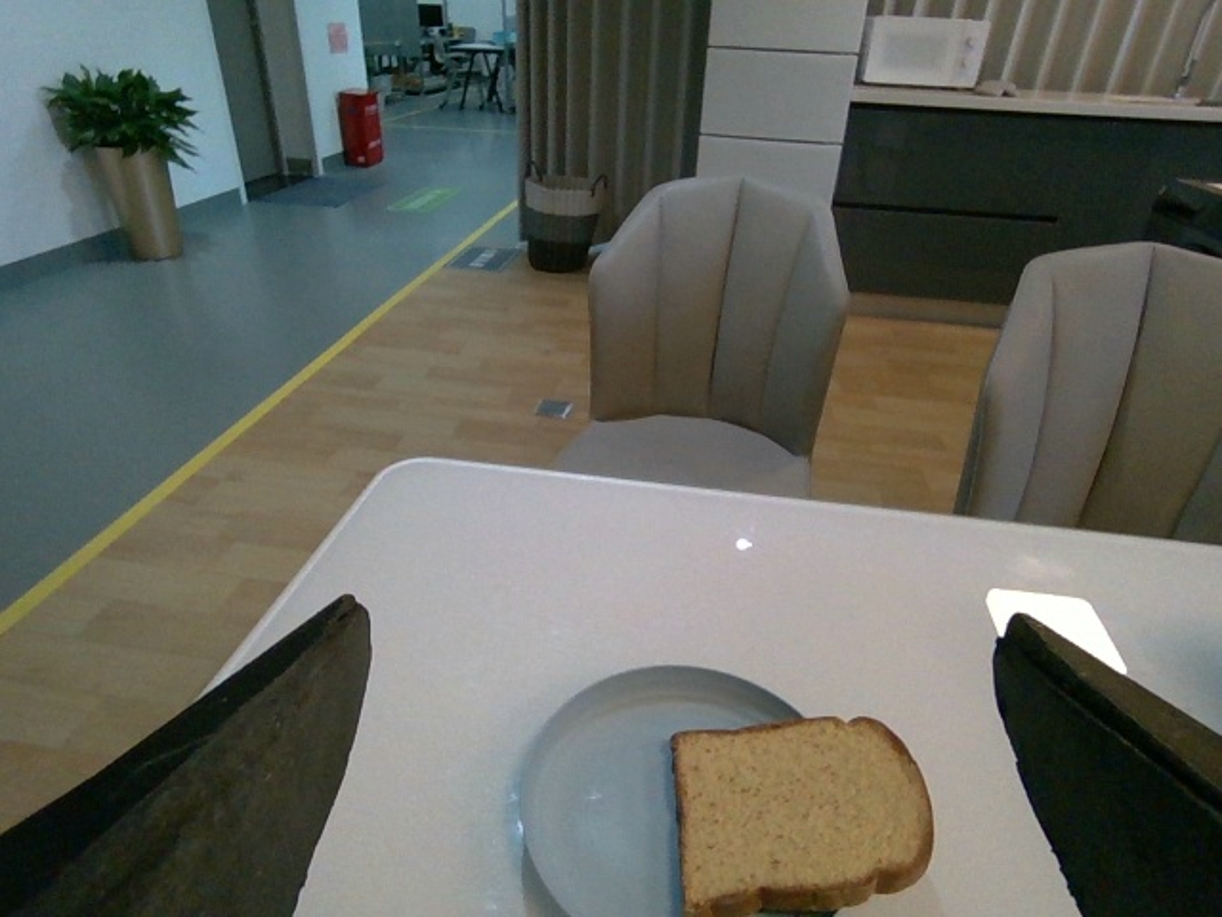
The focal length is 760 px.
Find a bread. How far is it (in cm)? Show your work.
Pixel: (804, 812)
Edge pixels: (679, 824), (930, 805)
Size in pixels = sqrt((930 - 679)^2 + (824 - 805)^2) = 252 px
Physical size ≈ 13.9 cm
Distance from the camera = focal length * physical size / size in pixels = 760 * 13.9 / 252 = 41.9 cm
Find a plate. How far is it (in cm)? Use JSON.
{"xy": [600, 830], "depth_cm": 45.1}
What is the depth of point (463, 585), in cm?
66.4
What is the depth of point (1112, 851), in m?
0.079
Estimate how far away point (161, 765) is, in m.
0.068
